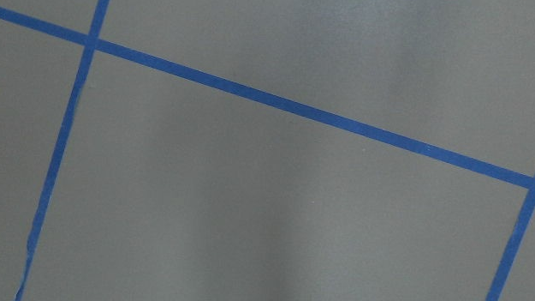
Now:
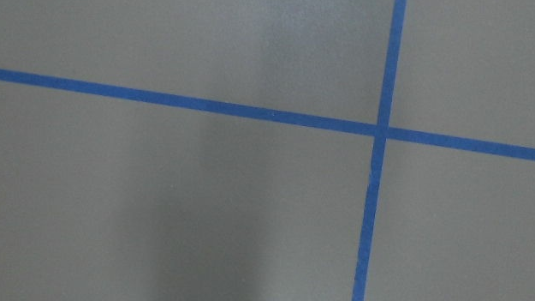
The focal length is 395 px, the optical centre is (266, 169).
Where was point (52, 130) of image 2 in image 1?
[203, 127]
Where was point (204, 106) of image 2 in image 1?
[357, 128]
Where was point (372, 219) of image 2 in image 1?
[507, 269]
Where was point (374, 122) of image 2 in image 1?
[530, 173]
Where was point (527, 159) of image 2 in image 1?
out of view
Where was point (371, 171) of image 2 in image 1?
[516, 222]
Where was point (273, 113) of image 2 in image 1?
[427, 147]
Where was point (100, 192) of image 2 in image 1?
[241, 195]
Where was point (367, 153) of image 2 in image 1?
[516, 203]
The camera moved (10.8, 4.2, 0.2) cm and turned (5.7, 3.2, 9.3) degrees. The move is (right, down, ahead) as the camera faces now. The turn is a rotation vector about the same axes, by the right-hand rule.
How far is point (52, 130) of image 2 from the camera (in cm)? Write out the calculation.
Match in image 1: (203, 127)
Lens distortion: small
Without the rotation = (203, 127) rotated by (-5.7, -3.2, -9.3) degrees = (178, 179)
Shift in x = 178 - 52 = 126 px
Pixels from centre = 178 - 266 = -88 px
Depth = (focal length × move right - pixels from centre × move ahead) / shift = (395 × 10.8 - (-88) × 0.2) / 126 = (4266 - (-17.6)) / 126 = 4283.6 / 126 = 34.0 cm
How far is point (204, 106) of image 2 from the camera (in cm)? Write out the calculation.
Match in image 1: (357, 128)
Lens distortion: small
Without the rotation = (357, 128) rotated by (-5.7, -3.2, -9.3) degrees = (329, 155)
Shift in x = 329 - 204 = 125 px
Pixels from centre = 329 - 266 = 63 px
Depth = (focal length × move right - pixels from centre × move ahead) / shift = (395 × 10.8 - 63 × 0.2) / 125 = (4266 - 12.6) / 125 = 4253.4 / 125 = 34.0 cm
